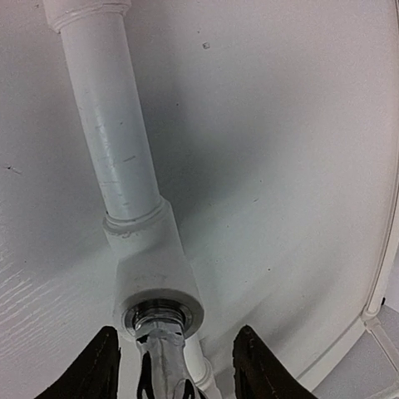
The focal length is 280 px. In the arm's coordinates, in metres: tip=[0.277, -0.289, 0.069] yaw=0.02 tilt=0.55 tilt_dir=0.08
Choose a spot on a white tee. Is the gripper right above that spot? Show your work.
White tee: at (158, 270)
Going straight down, the gripper lands at: (168, 322)
Gap right in the picture ≈ 0.007 m (measured in the arm's xy plane; from this camera angle, the point appears left of the landing spot)
Gap up in the picture ≈ 0.010 m
Picture right, in the arm's axes = (cos(yaw), sin(yaw)) = (cos(0.02), sin(0.02)) = (1.000, 0.020)
Picture up, in the arm's axes = (-sin(yaw), cos(yaw)) = (-0.020, 1.000)
Move = gap right × picture right + gap up × picture up = 0.007 × (1.000, 0.020) + 0.010 × (-0.020, 1.000) = (0.007, 0.010) m
Target = tip + move = (0.277, -0.289) + (0.007, 0.010) = (0.284, -0.279) m
Distance to move = √(0.007² + 0.010²) = 0.012 m
Lined up (within 0.02 m)? 0.012 < 0.02, so yes
